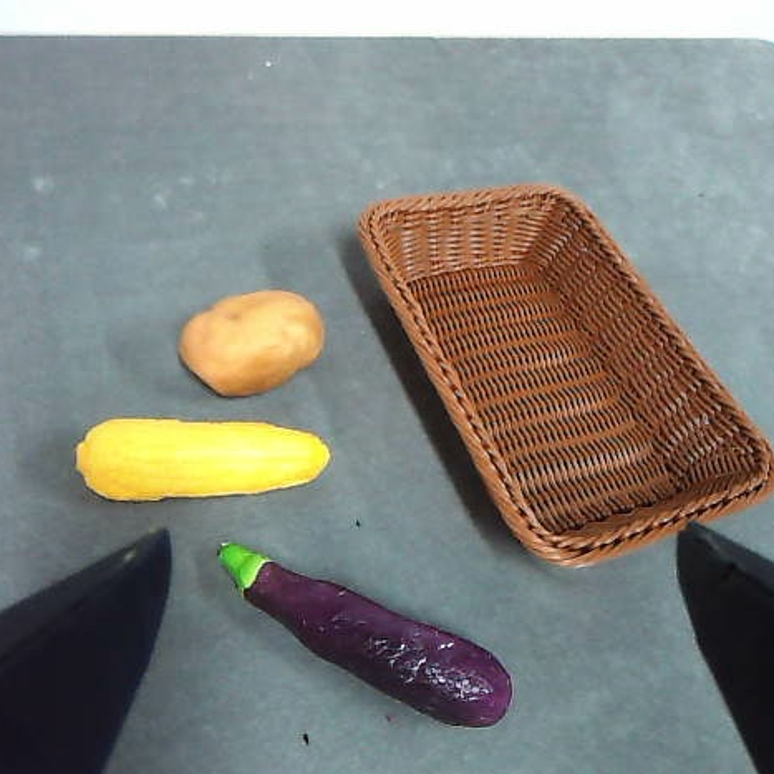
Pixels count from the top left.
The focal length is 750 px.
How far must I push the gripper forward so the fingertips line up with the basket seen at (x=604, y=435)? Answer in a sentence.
The remaining forward travel before the fingers are even with the basket seen at (x=604, y=435) is 37 cm.
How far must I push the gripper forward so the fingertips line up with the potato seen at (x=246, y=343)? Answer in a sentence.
The remaining forward travel before the fingers are even with the potato seen at (x=246, y=343) is 32 cm.
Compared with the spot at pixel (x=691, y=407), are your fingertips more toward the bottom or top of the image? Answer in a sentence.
The fingertips are closer to the bottom edge than the spot at pixel (x=691, y=407).
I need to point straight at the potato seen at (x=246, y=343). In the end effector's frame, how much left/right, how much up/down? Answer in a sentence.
To line the gripper up with the potato seen at (x=246, y=343) in its own frame, it should move 11 cm to the left and 5 cm down.
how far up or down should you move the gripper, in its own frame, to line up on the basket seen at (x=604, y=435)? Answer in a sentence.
The up/down offset of the basket seen at (x=604, y=435) from the tool axis, in the gripper frame, is 14 cm down.
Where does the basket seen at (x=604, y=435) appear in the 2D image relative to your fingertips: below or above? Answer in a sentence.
In the 2D image, the basket seen at (x=604, y=435) is above the fingertips.
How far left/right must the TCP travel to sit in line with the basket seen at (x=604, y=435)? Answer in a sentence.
I need to move sideways to line up with the basket seen at (x=604, y=435), and the move is 12 cm to the right.
